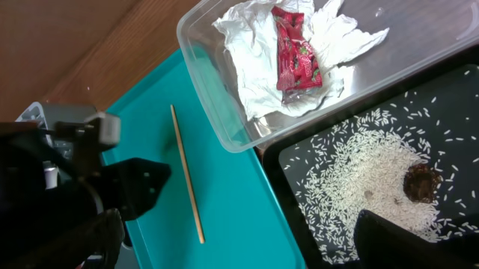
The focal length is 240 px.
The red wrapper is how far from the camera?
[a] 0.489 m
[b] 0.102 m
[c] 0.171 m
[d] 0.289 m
[d] 0.289 m
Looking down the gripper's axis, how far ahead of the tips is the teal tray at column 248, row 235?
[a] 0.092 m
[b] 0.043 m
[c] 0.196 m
[c] 0.196 m
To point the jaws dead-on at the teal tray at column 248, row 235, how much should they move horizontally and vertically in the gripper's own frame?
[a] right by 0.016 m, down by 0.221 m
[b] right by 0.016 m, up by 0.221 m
[a] right by 0.016 m, down by 0.221 m
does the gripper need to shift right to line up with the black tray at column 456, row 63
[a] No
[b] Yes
[b] Yes
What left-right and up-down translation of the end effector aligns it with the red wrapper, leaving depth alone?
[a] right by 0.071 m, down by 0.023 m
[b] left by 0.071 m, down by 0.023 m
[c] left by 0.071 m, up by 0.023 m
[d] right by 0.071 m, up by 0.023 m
[d] right by 0.071 m, up by 0.023 m
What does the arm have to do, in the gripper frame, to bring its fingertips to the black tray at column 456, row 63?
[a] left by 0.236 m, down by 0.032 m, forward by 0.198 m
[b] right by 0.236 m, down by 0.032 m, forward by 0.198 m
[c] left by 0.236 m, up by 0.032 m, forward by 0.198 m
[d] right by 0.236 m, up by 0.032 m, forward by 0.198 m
[d] right by 0.236 m, up by 0.032 m, forward by 0.198 m
